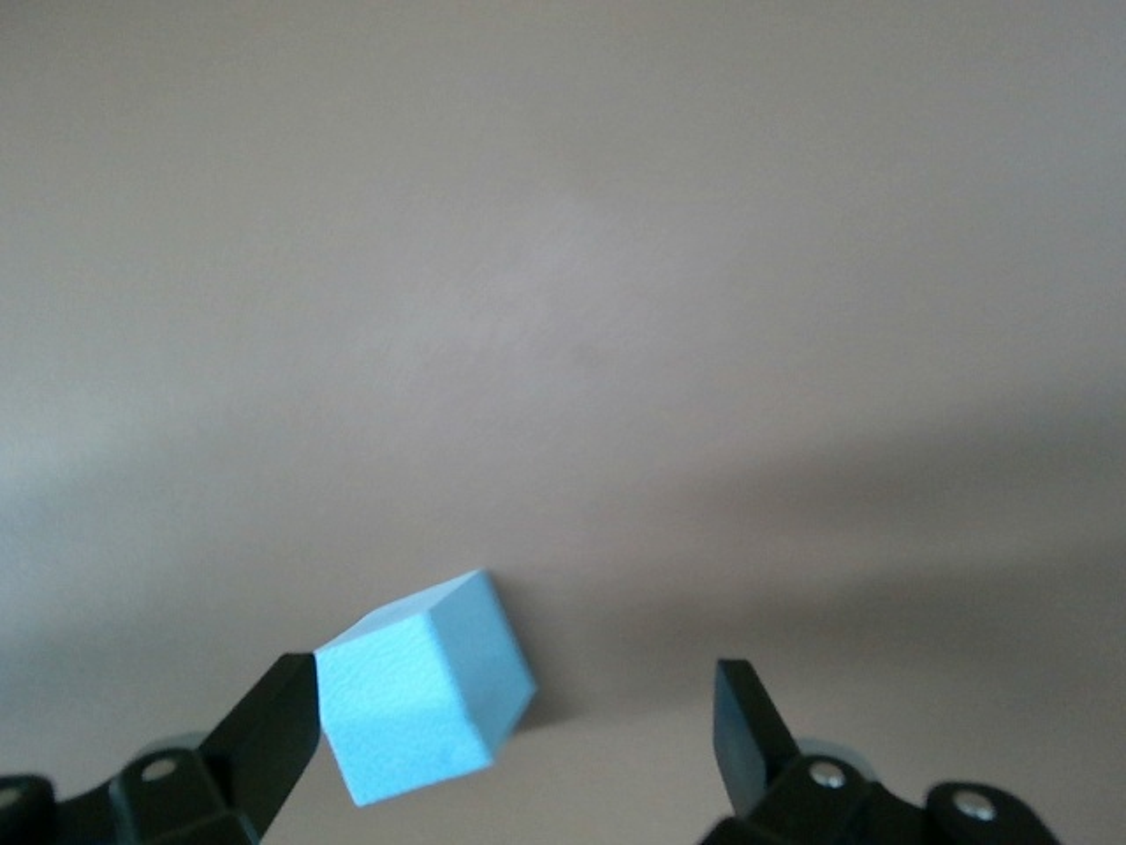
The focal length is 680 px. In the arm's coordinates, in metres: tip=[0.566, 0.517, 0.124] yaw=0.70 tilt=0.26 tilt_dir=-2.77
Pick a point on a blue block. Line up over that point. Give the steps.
Blue block: pixel (424, 685)
Going straight down, the gripper lands at: (611, 557)
Error right in the image ≈ -0.051 m
Error up in the image ≈ -0.029 m
Image right, in the arm's axes = (cos(yaw), sin(yaw)) = (cos(0.70), sin(0.70)) = (0.765, 0.644)
Image up, in the arm's axes = (-sin(yaw), cos(yaw)) = (-0.644, 0.765)
Move = error right × image right + error up × image up = -0.051 × (0.765, 0.644) + (-0.029) × (-0.644, 0.765) = (-0.020, -0.055) m
New position = tip + move = (0.566, 0.517) + (-0.020, -0.055) = (0.546, 0.462) m
Distance to move = √((-0.020)² + (-0.055)²) = 0.059 m
Lined up before moving (within 0.02 m)? 0.059 ≥ 0.02, so no
